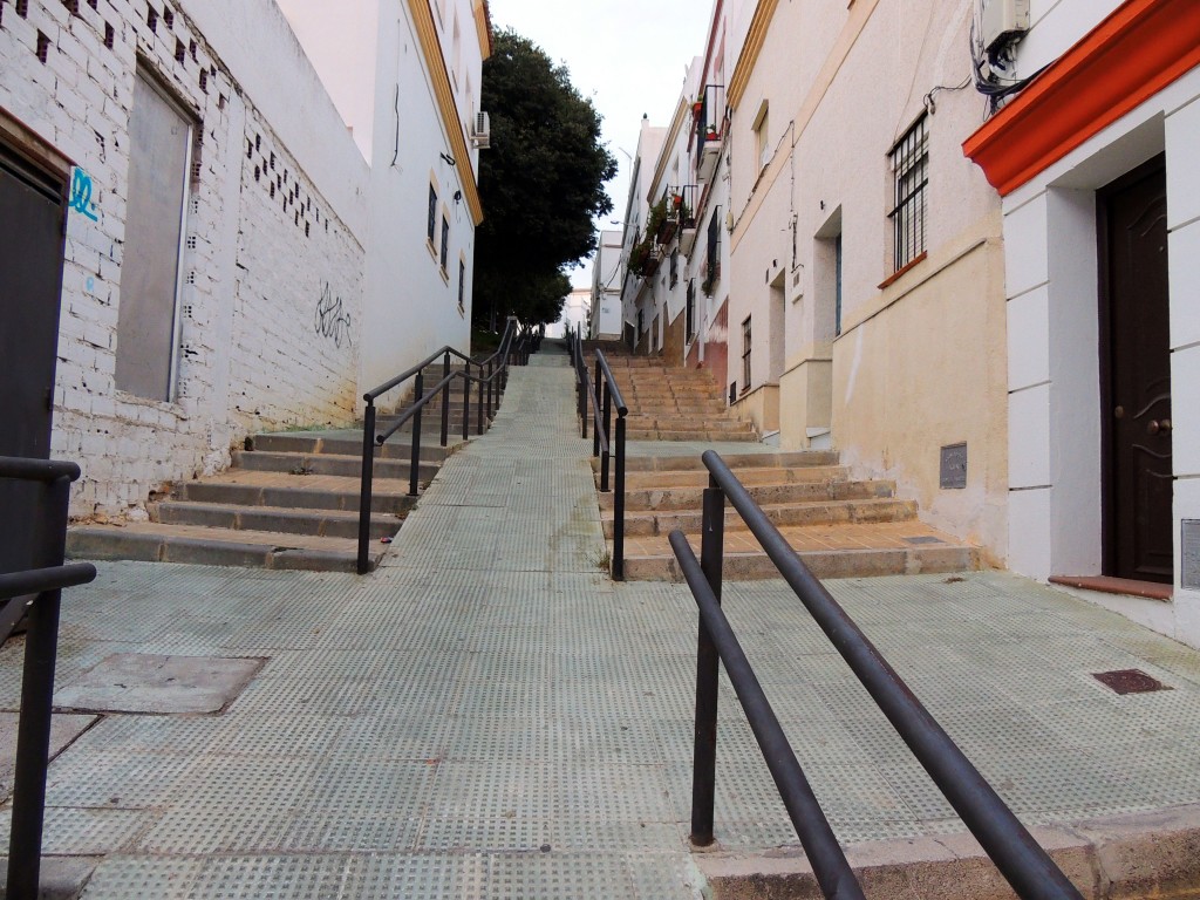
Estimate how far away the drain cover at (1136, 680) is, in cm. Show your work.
Edges: (1092, 674), (1170, 688)
Real size ~ 29.3 cm
Size in pixels = sqrt((1170 - 1092)**2 + (688 - 674)**2) = 79 px
Focal length ~ 760 px
Depth = focal length * real size / size in pixels = 760 * 29.3 / 79 = 281.9 cm
